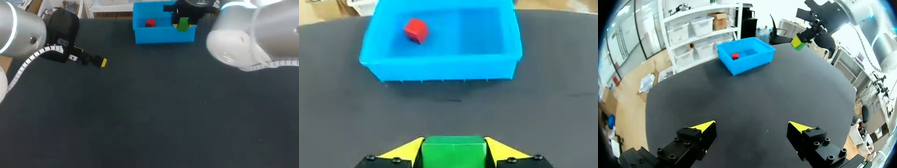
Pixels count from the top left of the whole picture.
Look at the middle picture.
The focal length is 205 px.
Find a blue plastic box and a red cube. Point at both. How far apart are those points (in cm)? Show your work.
Blue plastic box: pixel (437, 67), depth ≈ 27.4 cm
Red cube: pixel (415, 30), depth ≈ 33.0 cm
Difference across the image ≈ 7.6 cm
Depth difference = 33.0 − 27.4 = 5.6 cm
Total distance = √(difference across the image² + depth difference²) = √(7.6² + 5.6²) = 9.4 cm
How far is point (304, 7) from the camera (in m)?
1.601
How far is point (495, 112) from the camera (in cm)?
28.5
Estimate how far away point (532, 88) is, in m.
0.298
